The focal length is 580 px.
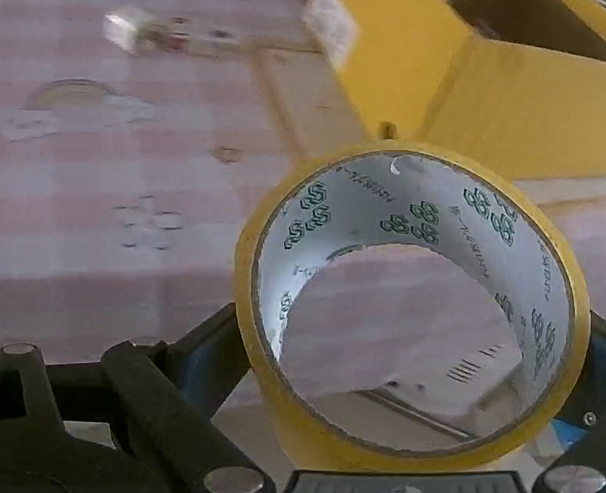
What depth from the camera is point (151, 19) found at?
0.389 m

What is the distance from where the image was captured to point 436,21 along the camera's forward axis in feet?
1.080

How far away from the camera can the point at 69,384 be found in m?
0.092

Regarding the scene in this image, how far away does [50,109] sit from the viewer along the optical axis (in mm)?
336

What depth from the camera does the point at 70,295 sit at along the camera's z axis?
27.7 centimetres

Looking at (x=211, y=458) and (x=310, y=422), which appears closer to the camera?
(x=211, y=458)

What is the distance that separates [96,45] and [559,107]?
1.113 ft

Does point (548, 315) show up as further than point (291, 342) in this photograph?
No

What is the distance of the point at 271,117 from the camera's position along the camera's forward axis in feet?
1.287

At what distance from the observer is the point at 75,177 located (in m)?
0.308

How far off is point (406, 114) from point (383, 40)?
0.200ft

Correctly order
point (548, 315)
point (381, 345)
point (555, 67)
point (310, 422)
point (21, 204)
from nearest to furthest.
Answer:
point (310, 422)
point (548, 315)
point (21, 204)
point (555, 67)
point (381, 345)

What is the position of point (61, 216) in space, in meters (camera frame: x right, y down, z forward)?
(-0.128, -0.012, 0.289)

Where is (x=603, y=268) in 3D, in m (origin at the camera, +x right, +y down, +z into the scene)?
(0.263, 0.025, 0.467)

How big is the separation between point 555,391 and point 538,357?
0.023 m

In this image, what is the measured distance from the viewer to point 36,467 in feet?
0.214

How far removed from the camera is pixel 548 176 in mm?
439

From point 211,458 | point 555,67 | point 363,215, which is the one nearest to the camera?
point 211,458

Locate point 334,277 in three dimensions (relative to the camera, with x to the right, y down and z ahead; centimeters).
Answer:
(1.7, 1.8, 33.2)

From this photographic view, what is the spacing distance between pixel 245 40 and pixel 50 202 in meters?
0.231

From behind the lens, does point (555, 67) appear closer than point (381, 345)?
Yes

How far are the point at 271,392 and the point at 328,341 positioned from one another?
282mm

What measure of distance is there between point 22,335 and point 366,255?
0.199m
